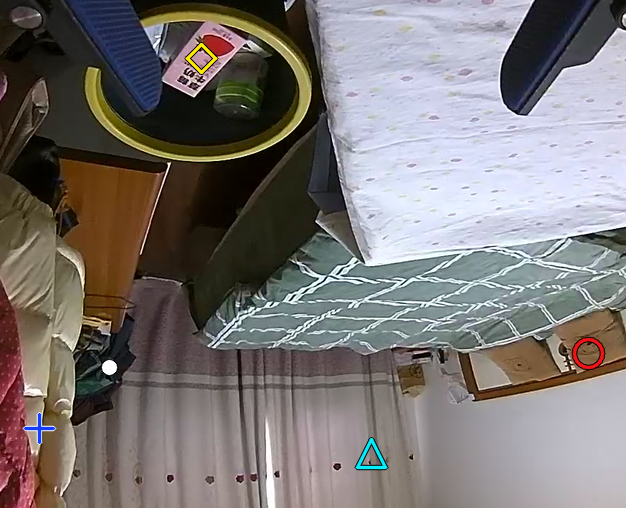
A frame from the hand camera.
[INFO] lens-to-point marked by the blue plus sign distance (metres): 0.39
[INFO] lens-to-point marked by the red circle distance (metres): 2.29
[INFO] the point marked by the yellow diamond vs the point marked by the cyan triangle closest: point marked by the yellow diamond
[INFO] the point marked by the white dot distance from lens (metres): 2.20
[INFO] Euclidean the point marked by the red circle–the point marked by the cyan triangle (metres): 1.98
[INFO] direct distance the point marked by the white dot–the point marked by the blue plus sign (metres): 2.03
